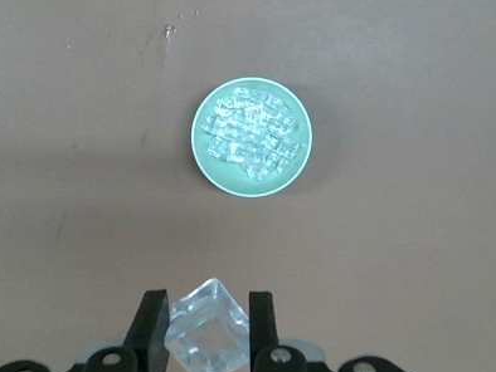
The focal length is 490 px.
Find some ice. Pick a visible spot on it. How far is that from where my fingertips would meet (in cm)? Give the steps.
Where the fingertips would meet: pixel (207, 317), depth ~ 16.4 cm
Ice: pixel (207, 333), depth ~ 17.3 cm
Forward = object depth - fingertip depth = 17.3 - 16.4 = 0.9 cm
Right of the fingertips ~ -0.1 cm
Down from the fingertips ~ 0.9 cm
Straight-line distance = sqrt(forward**2 + right**2 + down**2) = sqrt(0.9**2 + (-0.1)**2 + 0.9**2) = 1.3 cm
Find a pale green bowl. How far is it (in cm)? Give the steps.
Position in the image: (227, 176)
Edges: (191, 137), (311, 137)
Size in pixels = 311 - 191 = 120 px
True size ~ 13.7 cm
Distance = focal length * true size / size in pixels = 490 * 13.7 / 120 = 55.9 cm
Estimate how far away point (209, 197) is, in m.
0.607
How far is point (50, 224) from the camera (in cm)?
61.7
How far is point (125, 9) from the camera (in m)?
0.584
